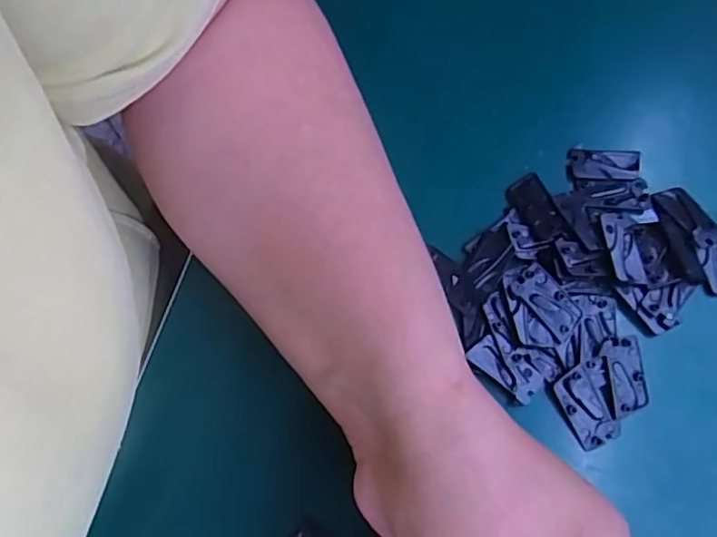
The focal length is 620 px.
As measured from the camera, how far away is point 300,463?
0.894 feet

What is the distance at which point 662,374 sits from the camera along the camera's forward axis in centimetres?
27.7

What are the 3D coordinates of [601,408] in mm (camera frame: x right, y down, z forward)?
(105, 61, 267)

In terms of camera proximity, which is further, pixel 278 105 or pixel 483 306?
pixel 483 306

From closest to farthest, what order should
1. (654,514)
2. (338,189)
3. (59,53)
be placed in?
(59,53)
(338,189)
(654,514)

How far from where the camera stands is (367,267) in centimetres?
21.3

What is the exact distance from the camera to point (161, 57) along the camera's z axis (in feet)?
0.664

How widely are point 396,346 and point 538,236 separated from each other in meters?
0.119

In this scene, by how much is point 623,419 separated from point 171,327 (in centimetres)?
20.7

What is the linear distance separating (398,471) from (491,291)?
0.109 m

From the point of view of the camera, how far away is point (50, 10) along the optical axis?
0.168 metres

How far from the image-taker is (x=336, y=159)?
0.229 metres

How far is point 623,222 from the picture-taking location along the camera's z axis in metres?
0.283

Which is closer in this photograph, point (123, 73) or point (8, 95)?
point (8, 95)

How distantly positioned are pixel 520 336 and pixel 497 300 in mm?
19

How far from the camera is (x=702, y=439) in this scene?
0.270 m

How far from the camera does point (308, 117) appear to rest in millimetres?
232

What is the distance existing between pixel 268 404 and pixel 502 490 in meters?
0.129

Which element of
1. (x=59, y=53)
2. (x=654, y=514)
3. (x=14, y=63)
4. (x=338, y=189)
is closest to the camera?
(x=14, y=63)

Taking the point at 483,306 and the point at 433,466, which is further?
the point at 483,306

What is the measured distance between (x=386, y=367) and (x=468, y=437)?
34 millimetres

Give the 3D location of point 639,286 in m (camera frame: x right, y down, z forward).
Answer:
(0.128, 0.008, 0.280)

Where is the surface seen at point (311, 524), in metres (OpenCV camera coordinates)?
(-0.020, 0.108, 0.259)
